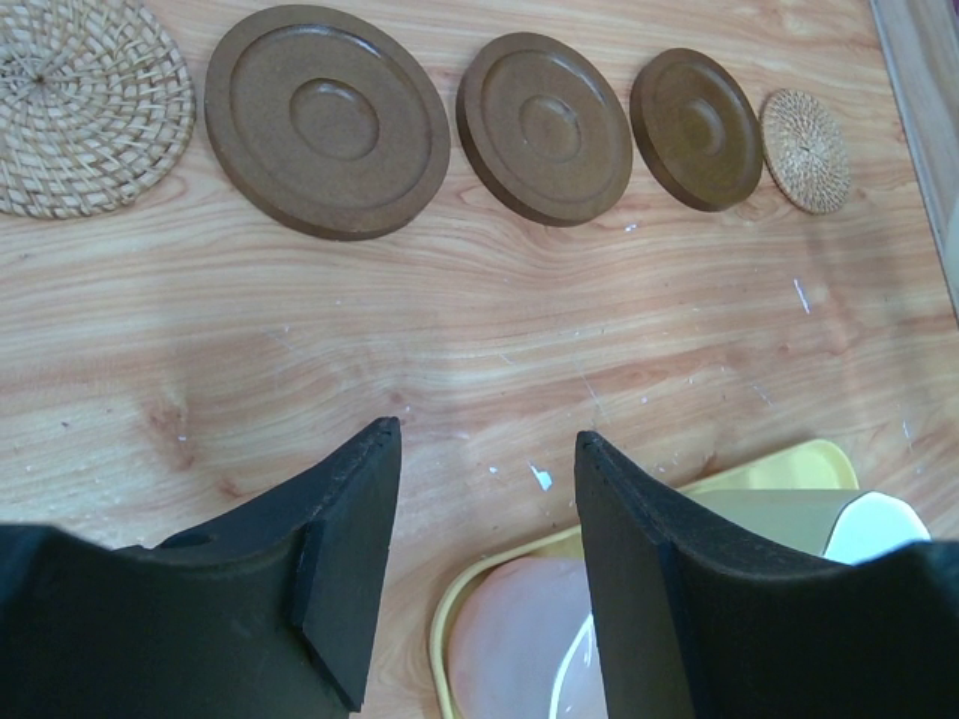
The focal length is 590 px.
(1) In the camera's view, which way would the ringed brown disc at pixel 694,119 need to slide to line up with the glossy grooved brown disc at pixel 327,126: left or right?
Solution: left
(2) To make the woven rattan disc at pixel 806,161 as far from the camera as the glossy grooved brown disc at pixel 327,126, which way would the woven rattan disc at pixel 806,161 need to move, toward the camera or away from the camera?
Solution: toward the camera
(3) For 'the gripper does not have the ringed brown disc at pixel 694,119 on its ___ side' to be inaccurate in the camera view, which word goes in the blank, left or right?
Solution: right
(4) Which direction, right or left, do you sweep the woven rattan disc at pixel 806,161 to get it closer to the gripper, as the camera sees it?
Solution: left
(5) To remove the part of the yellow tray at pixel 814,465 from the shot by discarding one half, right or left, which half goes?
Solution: right
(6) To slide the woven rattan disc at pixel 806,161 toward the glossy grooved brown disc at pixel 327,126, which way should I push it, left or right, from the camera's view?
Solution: left
